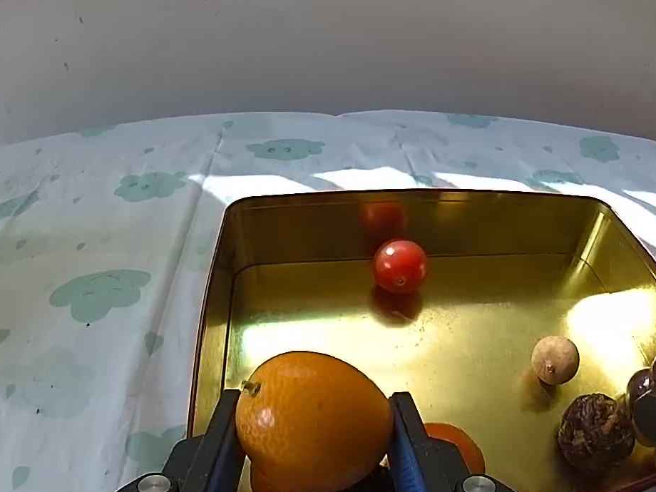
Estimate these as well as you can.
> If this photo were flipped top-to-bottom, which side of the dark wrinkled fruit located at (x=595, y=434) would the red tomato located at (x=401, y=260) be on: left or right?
left
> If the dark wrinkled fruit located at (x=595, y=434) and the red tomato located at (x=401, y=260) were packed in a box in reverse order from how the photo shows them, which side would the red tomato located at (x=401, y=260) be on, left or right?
right
